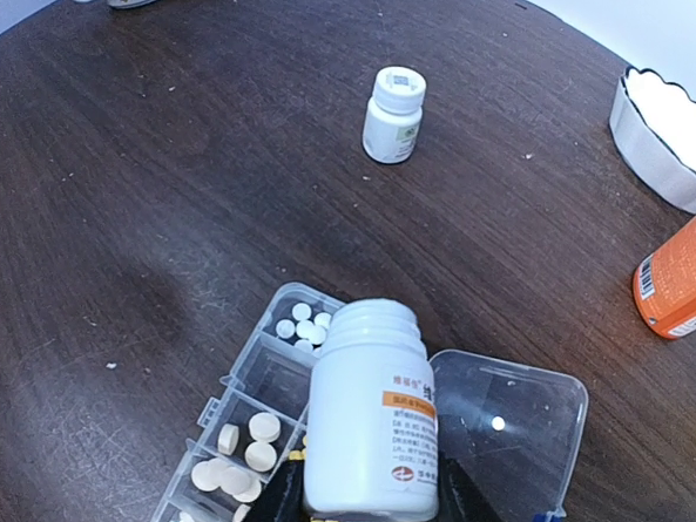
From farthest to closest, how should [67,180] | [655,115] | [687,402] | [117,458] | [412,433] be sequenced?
1. [655,115]
2. [67,180]
3. [687,402]
4. [117,458]
5. [412,433]

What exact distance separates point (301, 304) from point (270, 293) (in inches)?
0.65

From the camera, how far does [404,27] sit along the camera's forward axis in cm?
31.0

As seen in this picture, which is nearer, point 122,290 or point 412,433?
point 412,433

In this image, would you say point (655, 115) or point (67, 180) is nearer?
point (67, 180)

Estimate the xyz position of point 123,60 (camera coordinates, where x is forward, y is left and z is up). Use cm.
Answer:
(27.0, 19.0, 16.8)

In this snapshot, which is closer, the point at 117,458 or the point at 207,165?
the point at 117,458

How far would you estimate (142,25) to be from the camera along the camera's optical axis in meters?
0.302

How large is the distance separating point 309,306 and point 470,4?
0.381 metres

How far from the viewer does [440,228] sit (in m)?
0.203

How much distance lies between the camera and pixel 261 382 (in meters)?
0.154

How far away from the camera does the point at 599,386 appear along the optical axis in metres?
0.164

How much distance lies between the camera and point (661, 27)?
306mm

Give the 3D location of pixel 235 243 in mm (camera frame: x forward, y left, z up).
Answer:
(191, 55, 9)

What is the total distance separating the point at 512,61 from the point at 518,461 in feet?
1.025

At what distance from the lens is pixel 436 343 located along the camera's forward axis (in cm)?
17.2

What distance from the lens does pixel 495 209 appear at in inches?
8.39

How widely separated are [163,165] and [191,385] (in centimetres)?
13.0

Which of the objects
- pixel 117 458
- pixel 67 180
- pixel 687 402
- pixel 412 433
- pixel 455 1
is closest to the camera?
pixel 412 433

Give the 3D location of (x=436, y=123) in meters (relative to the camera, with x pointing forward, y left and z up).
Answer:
(0.244, -0.057, 0.089)

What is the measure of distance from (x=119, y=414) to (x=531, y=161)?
0.272 meters

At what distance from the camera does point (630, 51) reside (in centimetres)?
35.3

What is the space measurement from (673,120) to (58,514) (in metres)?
0.498
